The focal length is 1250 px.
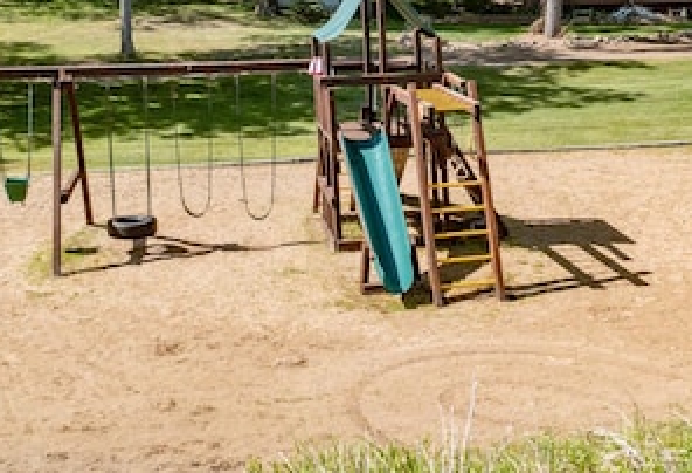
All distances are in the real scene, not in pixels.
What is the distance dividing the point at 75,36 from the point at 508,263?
26.8m

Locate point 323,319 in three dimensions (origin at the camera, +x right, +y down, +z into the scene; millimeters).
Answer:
(-225, 836, 12742)

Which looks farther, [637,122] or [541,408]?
[637,122]

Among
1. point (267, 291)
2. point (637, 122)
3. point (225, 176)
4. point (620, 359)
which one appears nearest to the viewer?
point (620, 359)

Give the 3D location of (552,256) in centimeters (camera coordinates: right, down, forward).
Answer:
(242, 23, 1470)

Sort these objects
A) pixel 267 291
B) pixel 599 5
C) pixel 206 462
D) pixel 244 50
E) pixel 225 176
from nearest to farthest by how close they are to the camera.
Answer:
pixel 206 462 → pixel 267 291 → pixel 225 176 → pixel 244 50 → pixel 599 5

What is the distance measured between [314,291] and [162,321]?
180 cm

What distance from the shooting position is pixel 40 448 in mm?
9775

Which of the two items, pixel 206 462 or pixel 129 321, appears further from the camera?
pixel 129 321

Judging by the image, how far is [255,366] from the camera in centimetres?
1142

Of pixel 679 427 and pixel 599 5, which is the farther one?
pixel 599 5

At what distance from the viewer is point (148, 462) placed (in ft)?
30.9

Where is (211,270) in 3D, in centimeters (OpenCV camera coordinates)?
(-156, 39, 1456)

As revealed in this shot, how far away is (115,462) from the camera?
9425mm

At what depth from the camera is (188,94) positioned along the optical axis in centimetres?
2901

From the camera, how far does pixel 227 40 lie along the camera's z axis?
38.4 m

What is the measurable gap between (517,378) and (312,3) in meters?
34.8

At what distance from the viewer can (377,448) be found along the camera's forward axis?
28.5ft

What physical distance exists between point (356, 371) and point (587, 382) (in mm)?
2020

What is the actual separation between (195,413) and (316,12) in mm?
34641

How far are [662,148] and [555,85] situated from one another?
8460 millimetres

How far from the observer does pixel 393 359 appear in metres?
11.5

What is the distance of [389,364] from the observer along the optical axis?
447 inches
